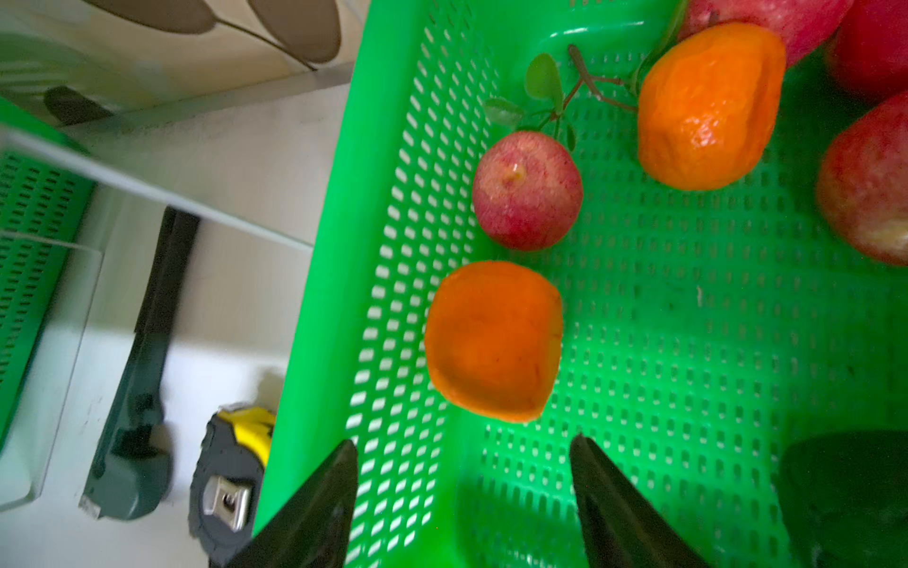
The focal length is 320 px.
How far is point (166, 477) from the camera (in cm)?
22.8
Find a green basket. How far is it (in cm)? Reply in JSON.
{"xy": [733, 322], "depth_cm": 15.0}
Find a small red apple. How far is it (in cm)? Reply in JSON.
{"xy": [528, 186], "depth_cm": 14.3}
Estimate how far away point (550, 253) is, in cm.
17.9
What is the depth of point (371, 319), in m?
0.117
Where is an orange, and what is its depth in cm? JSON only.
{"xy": [711, 91], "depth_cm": 12.0}
